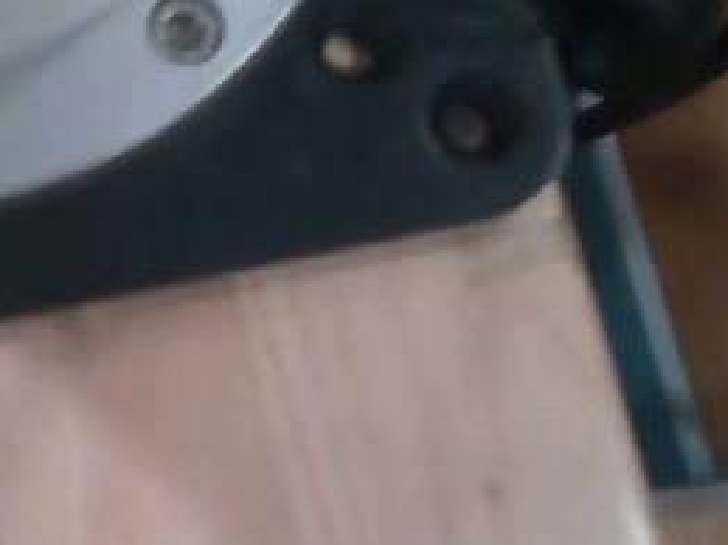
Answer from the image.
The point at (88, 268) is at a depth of 19.8 cm.
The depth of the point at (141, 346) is 20.3 cm.
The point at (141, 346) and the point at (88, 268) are 1.2 cm apart.
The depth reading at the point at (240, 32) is 19.7 cm.
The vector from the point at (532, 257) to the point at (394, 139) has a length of 2.3 cm.
